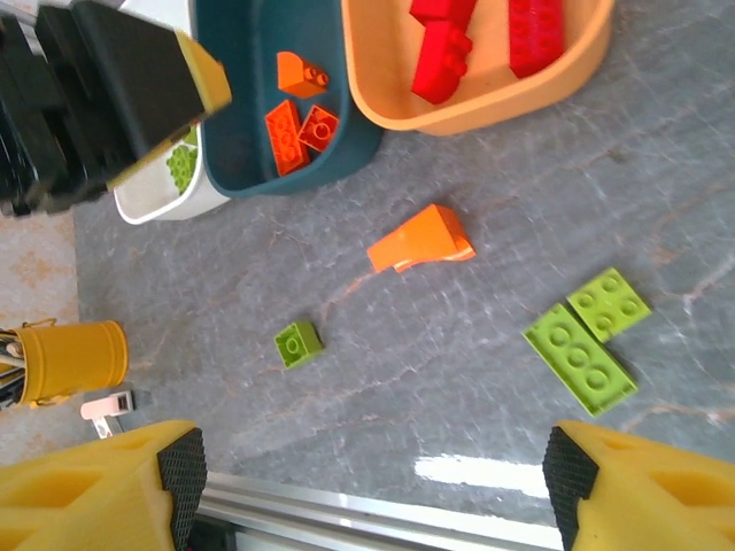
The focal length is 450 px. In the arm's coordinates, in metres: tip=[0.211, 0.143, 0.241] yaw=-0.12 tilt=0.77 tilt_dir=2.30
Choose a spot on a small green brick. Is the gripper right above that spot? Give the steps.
Small green brick: pixel (580, 362)
Where the gripper would land: (587, 337)
Error right in the image ≈ -0.004 m
Error up in the image ≈ -0.016 m
Image right, in the arm's axes = (cos(yaw), sin(yaw)) = (cos(-0.12), sin(-0.12)) = (0.993, -0.120)
Image up, in the arm's axes = (-sin(yaw), cos(yaw)) = (0.120, 0.993)
Move = error right × image right + error up × image up = -0.004 × (0.993, -0.120) + (-0.016) × (0.120, 0.993) = (-0.006, -0.015) m
Target = tip + move = (0.211, 0.143) + (-0.006, -0.015) = (0.205, 0.128) m
Distance to move = √((-0.006)² + (-0.015)²) = 0.016 m
Lined up (within 0.02 m)? 0.016 < 0.02, so yes
